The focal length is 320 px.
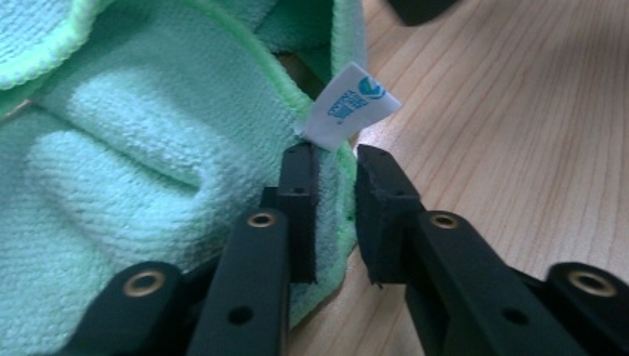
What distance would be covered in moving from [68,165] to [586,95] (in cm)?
20.0

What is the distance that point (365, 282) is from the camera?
96 millimetres

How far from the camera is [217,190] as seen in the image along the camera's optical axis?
3.62 inches

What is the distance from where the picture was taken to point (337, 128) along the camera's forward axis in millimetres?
97

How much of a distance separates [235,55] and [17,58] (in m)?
0.069

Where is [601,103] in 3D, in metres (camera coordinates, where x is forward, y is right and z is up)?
(0.137, 0.124, 0.032)

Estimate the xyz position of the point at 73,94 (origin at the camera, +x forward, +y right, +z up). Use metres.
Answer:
(0.103, -0.077, 0.027)

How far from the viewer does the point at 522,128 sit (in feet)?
0.423

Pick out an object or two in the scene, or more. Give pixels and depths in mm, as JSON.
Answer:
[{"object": "white care label", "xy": [346, 107], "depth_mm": 91}]

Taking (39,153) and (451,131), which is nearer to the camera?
(39,153)

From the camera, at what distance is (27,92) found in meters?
0.105

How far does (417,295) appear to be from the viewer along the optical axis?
2.83 inches

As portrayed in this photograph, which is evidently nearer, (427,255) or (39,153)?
(427,255)

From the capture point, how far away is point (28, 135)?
103 mm

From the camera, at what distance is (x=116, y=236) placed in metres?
0.088

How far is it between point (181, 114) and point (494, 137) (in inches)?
4.59

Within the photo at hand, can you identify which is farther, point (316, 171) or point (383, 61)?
point (383, 61)
